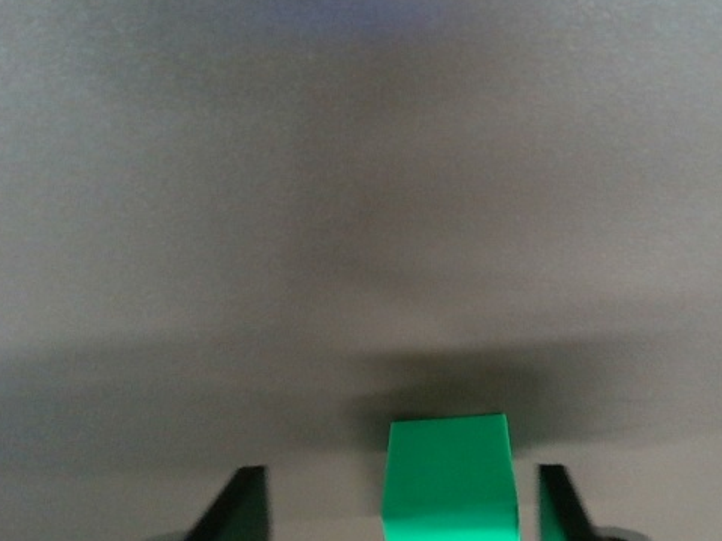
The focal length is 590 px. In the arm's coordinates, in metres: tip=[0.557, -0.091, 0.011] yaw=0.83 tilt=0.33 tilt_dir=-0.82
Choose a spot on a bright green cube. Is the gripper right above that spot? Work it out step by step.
Bright green cube: at (452, 534)
Where the gripper would land: (402, 484)
Gap right in the image ≈ 0.014 m
Gap up in the image ≈ 0.006 m, ignoring height (the point only appears below the landing spot because of the viewpoint)
Image right, in the arm's axes = (cos(yaw), sin(yaw)) = (cos(0.83), sin(0.83)) = (0.675, 0.738)
Image up, in the arm's axes = (-sin(yaw), cos(yaw)) = (-0.738, 0.675)
Move = gap right × image right + gap up × image up = 0.014 × (0.675, 0.738) + 0.006 × (-0.738, 0.675) = (0.005, 0.014) m
Goal = tip + move = (0.557, -0.091) + (0.005, 0.014) = (0.562, -0.077) m
Length of the move = √(0.005² + 0.014²) = 0.015 m
Lined up (within 0.02 m)? 0.015 < 0.02, so yes
